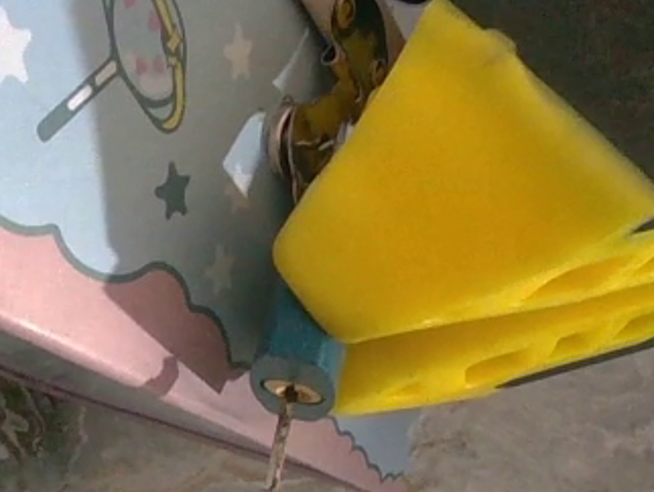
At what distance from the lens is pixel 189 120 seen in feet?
0.331

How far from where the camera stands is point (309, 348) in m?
0.097

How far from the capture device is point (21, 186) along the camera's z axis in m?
0.079

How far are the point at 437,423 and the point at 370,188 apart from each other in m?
0.278

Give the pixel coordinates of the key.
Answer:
(277, 448)

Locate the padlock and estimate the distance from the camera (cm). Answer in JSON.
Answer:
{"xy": [293, 381], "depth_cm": 9.7}

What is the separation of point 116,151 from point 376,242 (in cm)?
3.2

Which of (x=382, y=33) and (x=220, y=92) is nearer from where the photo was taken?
(x=220, y=92)

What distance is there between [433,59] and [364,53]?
3.6 cm

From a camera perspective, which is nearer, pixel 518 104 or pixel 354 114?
pixel 518 104

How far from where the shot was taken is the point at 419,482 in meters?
0.320

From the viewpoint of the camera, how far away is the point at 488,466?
35.8 cm

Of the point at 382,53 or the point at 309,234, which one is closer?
the point at 309,234

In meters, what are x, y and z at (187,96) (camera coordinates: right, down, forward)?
(-0.017, -0.019, 0.100)

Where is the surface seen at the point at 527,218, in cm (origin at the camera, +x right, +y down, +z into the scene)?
(2.1, -0.3, 9.0)

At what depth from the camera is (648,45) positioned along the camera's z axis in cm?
9.4

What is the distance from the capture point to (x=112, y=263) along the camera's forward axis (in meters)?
0.092

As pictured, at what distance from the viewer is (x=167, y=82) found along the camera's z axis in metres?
0.096

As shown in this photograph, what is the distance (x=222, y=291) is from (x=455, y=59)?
0.140 ft
